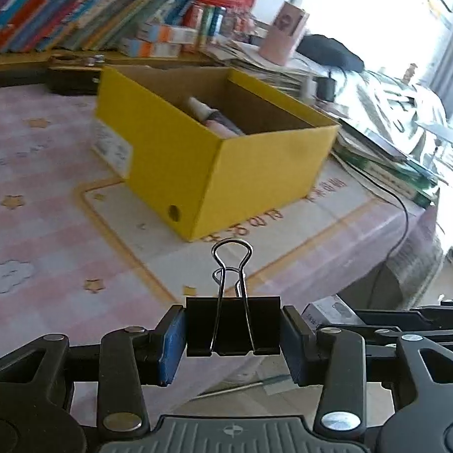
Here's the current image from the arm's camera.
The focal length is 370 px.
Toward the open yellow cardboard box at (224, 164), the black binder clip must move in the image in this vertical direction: up.
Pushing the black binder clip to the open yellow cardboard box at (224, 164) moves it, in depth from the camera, farther
